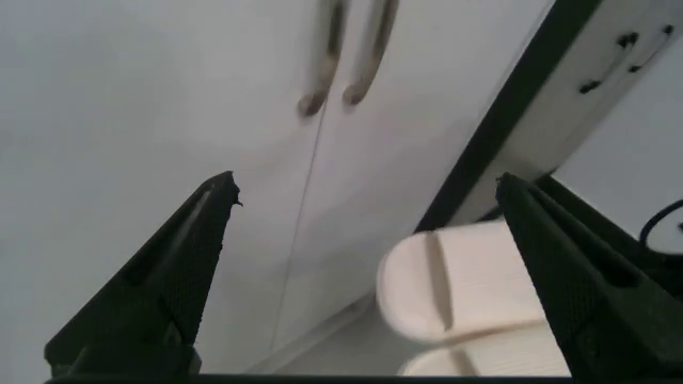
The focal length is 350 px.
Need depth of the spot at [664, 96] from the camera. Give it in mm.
835mm.
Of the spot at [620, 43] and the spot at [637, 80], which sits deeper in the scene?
The spot at [637, 80].
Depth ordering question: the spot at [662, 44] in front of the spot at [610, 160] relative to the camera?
Yes.
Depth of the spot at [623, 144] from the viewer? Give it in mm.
922mm.
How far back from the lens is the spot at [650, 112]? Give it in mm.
853mm.
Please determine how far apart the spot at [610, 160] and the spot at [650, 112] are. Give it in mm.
158mm.
